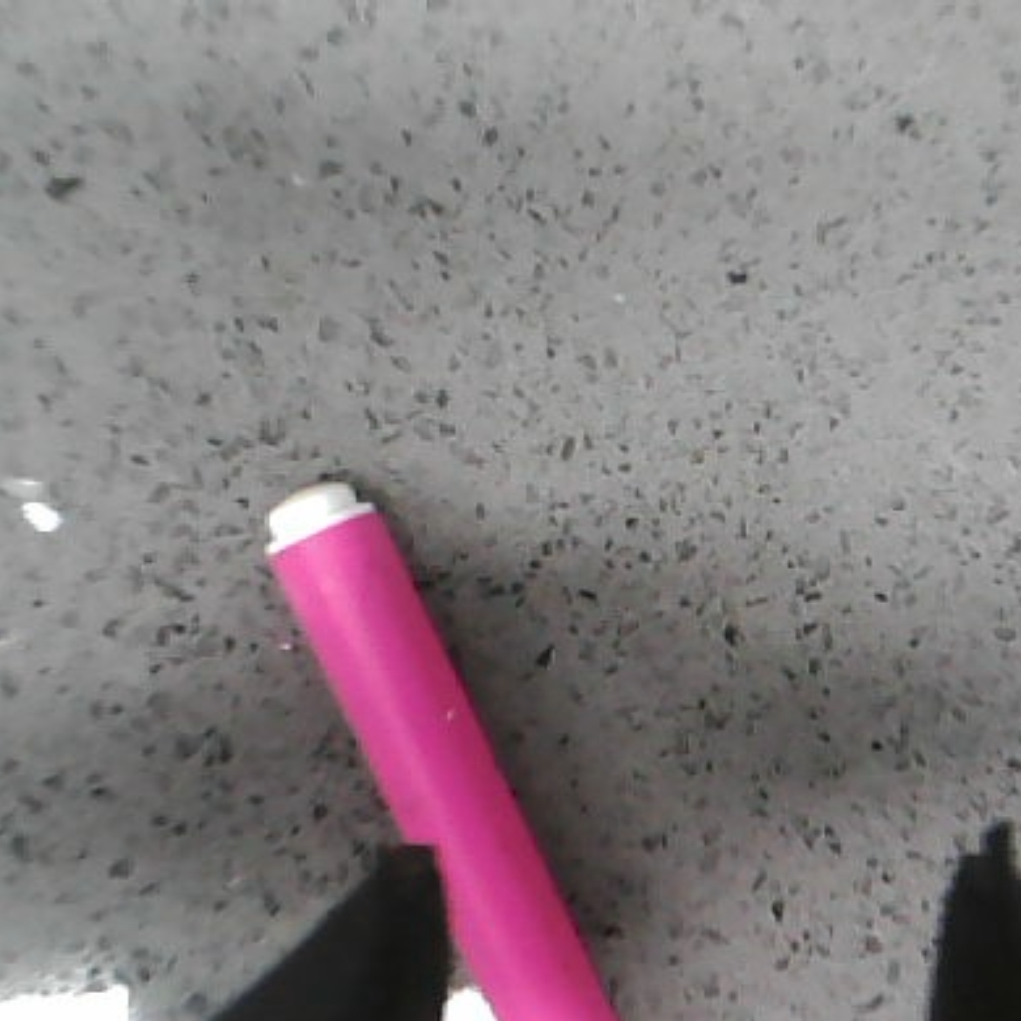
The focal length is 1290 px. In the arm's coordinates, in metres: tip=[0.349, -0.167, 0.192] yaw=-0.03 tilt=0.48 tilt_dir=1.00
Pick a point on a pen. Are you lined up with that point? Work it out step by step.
Pen: at (456, 825)
Where the gripper would land: (547, 813)
Offset right in the picture: about -0.015 m
Offset up in the picture: about 0.001 m
Picture right, in the arm's axes = (cos(yaw), sin(yaw)) = (cos(-0.03), sin(-0.03)) = (1.000, -0.030)
Picture up, in the arm's axes = (-sin(yaw), cos(yaw)) = (0.030, 1.000)
Move = offset right * picture right + offset up * picture up = -0.015 * (1.000, -0.030) + 0.001 * (0.030, 1.000) = (-0.015, 0.001) m
New position = tip + move = (0.349, -0.167) + (-0.015, 0.001) = (0.334, -0.166) m
Distance to move = sqrt((-0.015)^2 + 0.001^2) = 0.015 m
Lined up (within 0.02 m)? 0.015 < 0.02, so yes
